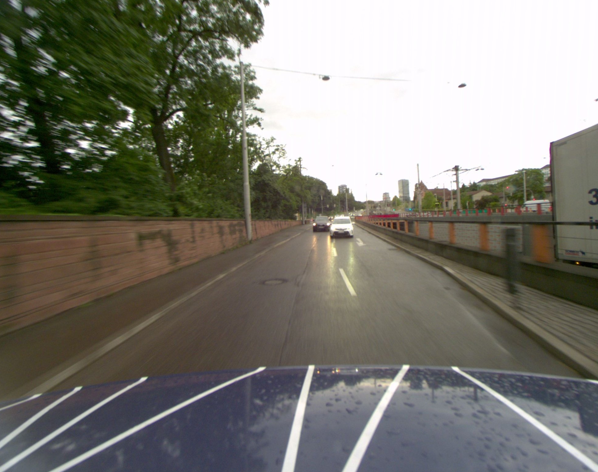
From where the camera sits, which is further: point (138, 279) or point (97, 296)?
point (138, 279)

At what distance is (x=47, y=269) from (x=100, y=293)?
47.1 inches

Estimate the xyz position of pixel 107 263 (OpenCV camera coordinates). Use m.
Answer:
(-3.93, 0.56, 5.99)

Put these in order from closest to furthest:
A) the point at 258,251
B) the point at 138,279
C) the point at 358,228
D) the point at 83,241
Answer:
1. the point at 83,241
2. the point at 138,279
3. the point at 258,251
4. the point at 358,228

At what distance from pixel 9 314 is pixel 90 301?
1434 mm

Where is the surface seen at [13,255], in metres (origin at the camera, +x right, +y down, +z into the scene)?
(-4.03, 0.27, 4.18)

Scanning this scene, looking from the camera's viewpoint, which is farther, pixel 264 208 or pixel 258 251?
pixel 264 208

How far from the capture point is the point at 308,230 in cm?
3202

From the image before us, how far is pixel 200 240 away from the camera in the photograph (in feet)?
35.2

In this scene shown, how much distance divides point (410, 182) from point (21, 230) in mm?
61321

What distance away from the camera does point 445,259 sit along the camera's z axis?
9.03 m

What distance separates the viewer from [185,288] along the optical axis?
700cm

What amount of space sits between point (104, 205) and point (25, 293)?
379 cm

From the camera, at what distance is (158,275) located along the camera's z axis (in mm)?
7790

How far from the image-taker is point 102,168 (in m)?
9.50

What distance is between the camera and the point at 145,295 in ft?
21.3

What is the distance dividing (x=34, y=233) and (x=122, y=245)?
6.59ft

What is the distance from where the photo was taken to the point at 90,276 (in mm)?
5514

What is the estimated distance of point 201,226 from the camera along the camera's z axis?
1112 cm

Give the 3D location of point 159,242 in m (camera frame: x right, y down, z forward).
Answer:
(-3.89, 0.18, 8.03)

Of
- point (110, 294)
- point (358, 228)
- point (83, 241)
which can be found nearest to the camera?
point (83, 241)

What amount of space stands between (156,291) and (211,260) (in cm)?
484

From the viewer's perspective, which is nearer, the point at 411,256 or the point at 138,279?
the point at 138,279
